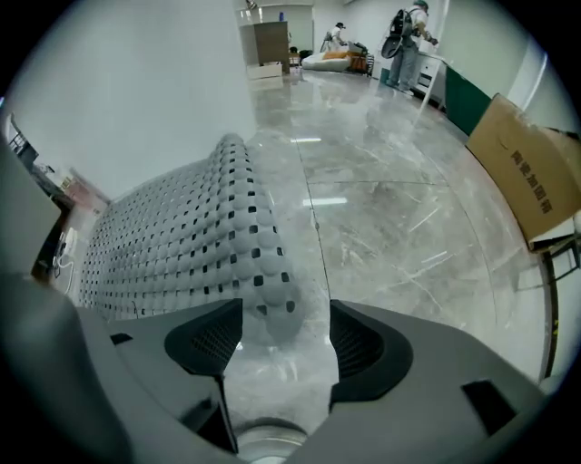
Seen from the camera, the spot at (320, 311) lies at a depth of 14 cm.
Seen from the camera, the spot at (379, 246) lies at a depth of 17 cm.
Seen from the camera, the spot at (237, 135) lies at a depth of 27 cm.
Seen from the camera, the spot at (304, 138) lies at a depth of 30 cm.
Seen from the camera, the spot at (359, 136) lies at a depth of 30 cm.
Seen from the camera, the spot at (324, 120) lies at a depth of 35 cm.
